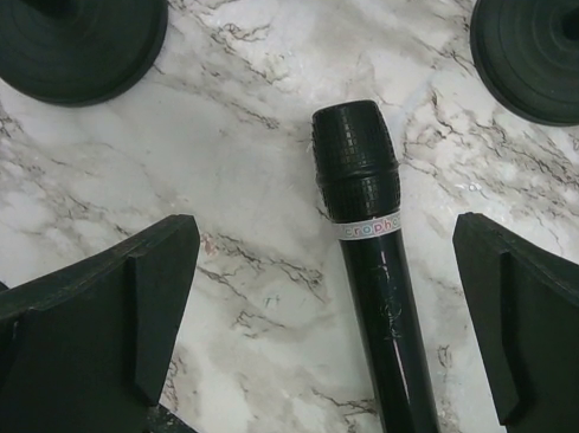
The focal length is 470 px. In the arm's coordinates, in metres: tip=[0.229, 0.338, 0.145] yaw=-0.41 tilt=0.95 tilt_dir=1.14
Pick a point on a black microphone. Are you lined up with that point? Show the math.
Black microphone: at (358, 174)
Going straight down, the gripper lands at: (328, 216)
Gap right in the image: about 0.016 m
Gap up in the image: about 0.022 m
Image right, in the arm's axes = (cos(yaw), sin(yaw)) = (cos(-0.41), sin(-0.41)) = (0.917, -0.399)
Image up, in the arm's axes = (-sin(yaw), cos(yaw)) = (0.399, 0.917)
Move = gap right * image right + gap up * image up = 0.016 * (0.917, -0.399) + 0.022 * (0.399, 0.917) = (0.023, 0.014) m
Goal = tip + move = (0.229, 0.338) + (0.023, 0.014) = (0.252, 0.352) m
Distance to move = sqrt(0.023^2 + 0.014^2) = 0.027 m
Lined up (within 0.02 m)? 0.027 >= 0.02, so no
